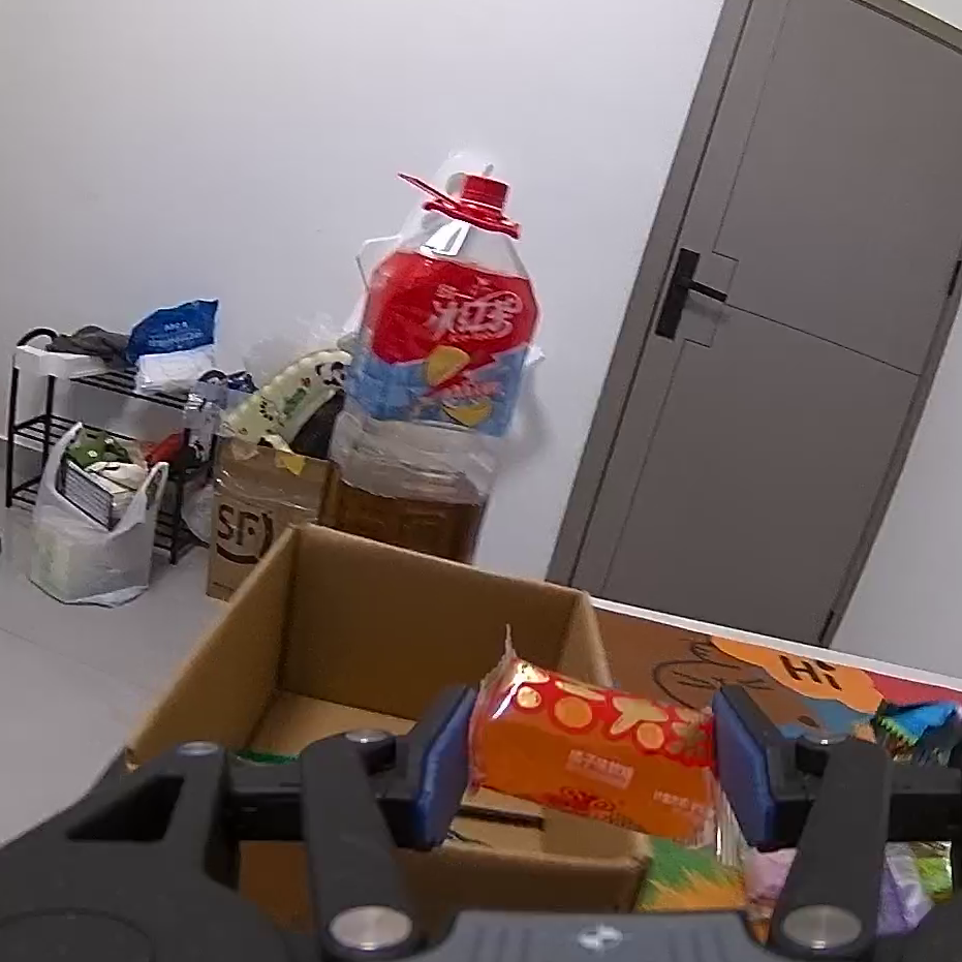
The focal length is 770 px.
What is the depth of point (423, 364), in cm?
44.8
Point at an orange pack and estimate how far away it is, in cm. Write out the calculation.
Location: (555, 742)
Endpoints: (577, 813), (616, 691)
Size in pixels = sqrt((616 - 577)^2 + (813 - 691)^2) = 128 px
Actual size ≈ 2.5 cm
Depth = focal length * actual size / size in pixels = 770 * 2.5 / 128 = 15.0 cm
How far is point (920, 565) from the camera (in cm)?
183.5
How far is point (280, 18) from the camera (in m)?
1.568
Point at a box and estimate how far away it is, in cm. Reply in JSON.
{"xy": [337, 634], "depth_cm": 37.3}
